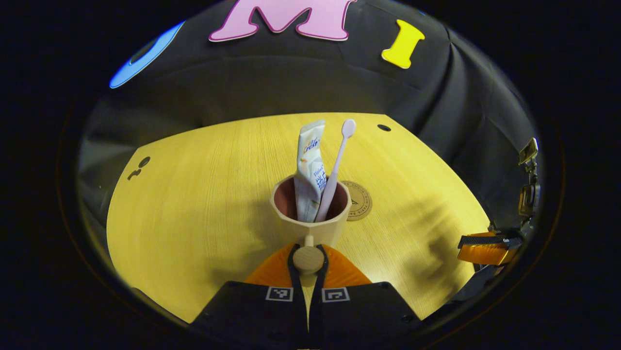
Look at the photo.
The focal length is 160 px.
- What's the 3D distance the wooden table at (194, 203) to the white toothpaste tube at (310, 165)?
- about 24.5 centimeters
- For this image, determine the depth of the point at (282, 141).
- about 38.2 centimeters
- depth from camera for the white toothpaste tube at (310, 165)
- about 13.2 centimeters
